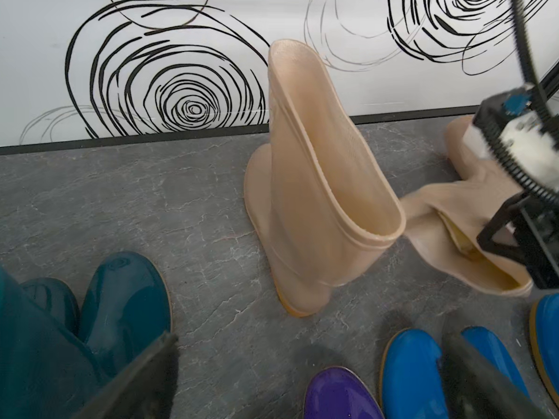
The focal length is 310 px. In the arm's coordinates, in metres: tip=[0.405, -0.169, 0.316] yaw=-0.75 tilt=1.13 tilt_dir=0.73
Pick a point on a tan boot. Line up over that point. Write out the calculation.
Tan boot: at (343, 215)
Spot straight below the gripper: (257, 402)
Gap right in the picture ≈ 0.030 m
Gap up in the picture ≈ 0.075 m
Picture right, in the arm's axes = (cos(yaw), sin(yaw)) = (cos(-0.75), sin(-0.75)) = (0.732, -0.682)
Picture up, in the arm's axes = (-sin(yaw), cos(yaw)) = (0.682, 0.732)
Move = gap right × picture right + gap up × picture up = 0.030 × (0.732, -0.682) + 0.075 × (0.682, 0.732) = (0.073, 0.034) m
New position = tip + move = (0.405, -0.169) + (0.073, 0.034) = (0.478, -0.135) m
Distance to move = √(0.073² + 0.034²) = 0.081 m
Lined up before moving (within 0.02 m)? 0.081 ≥ 0.02, so no
